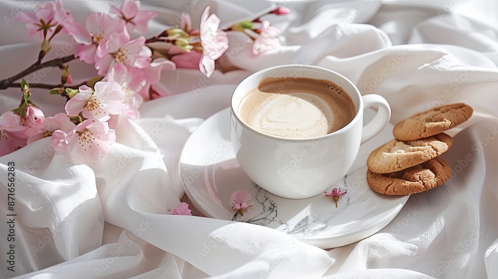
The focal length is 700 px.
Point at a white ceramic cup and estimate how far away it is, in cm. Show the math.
Location: (307, 153)
Edges: (238, 160), (390, 112)
Size in the image = sqrt((390 - 238)^2 + (160 - 112)^2) = 159 px
Real size ≈ 10.8 cm
Depth = focal length * real size / size in the image = 700 * 10.8 / 159 = 47.5 cm
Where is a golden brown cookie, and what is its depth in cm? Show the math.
Location: (411, 179)
Edges: (369, 186), (450, 171)
Size in the image = sqrt((450 - 369)^2 + (186 - 171)^2) = 82 px
Real size ≈ 5.7 cm
Depth = focal length * real size / size in the image = 700 * 5.7 / 82 = 48.7 cm
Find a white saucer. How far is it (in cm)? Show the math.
Location: (277, 211)
Edges: (180, 165), (393, 217)
Size in the image = sqrt((393 - 180)^2 + (217 - 165)^2) = 219 px
Real size ≈ 15.4 cm
Depth = focal length * real size / size in the image = 700 * 15.4 / 219 = 49.2 cm
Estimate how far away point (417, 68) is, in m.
0.549
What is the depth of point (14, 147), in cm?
52.1
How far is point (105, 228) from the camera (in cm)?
49.0
